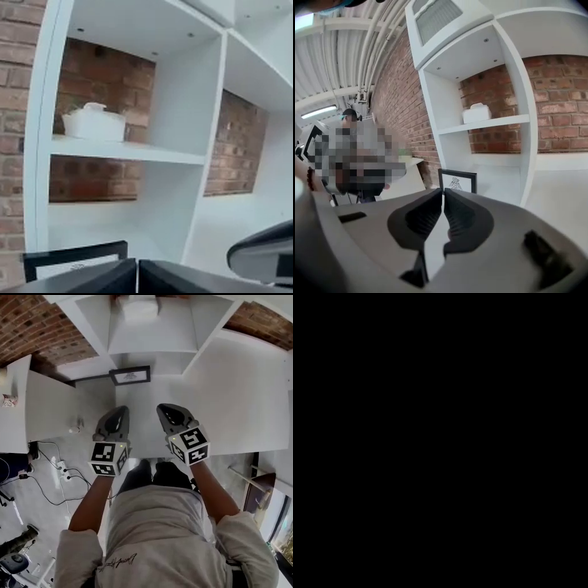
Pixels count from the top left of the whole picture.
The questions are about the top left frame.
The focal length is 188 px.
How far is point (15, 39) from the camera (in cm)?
39.1
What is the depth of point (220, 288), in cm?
6.2
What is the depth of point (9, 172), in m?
0.461
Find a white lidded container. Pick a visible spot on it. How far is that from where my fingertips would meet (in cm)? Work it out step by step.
Where the fingertips would meet: pixel (147, 252), depth ≈ 11.0 cm
White lidded container: pixel (90, 122), depth ≈ 34.1 cm
Ahead = object depth - fingertip depth = 34.1 - 11.0 = 23.1 cm
Right of the fingertips ≈ -8.9 cm
Down from the fingertips ≈ -13.6 cm
Distance = √(ahead² + right² + down²) = √(23.1² + (-8.9)² + (-13.6)²) = 28.2 cm
